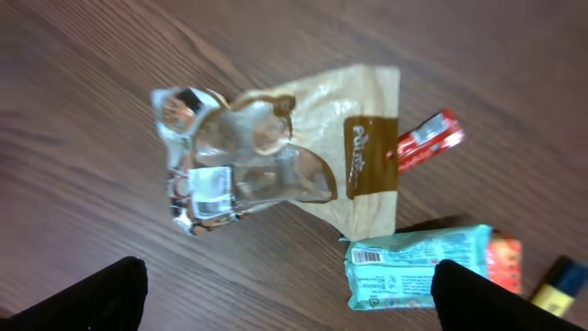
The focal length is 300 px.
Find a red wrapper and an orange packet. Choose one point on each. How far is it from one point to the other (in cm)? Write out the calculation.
Red wrapper: pixel (427, 142), depth: about 27.8 cm
Orange packet: pixel (504, 257), depth: about 27.4 cm
Difference in the image plane: about 12.9 cm
Depth difference = 27.8 - 27.4 = 0.4 cm
Total distance = sqrt(difference in the image plane^2 + depth difference^2) = sqrt(12.9^2 + 0.4^2) = 12.9 cm
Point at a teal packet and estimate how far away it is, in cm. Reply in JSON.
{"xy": [418, 268], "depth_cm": 27.0}
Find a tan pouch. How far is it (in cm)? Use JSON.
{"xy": [354, 156], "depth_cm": 25.1}
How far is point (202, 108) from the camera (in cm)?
26.3
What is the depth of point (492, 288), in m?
0.071
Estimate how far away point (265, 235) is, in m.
0.305
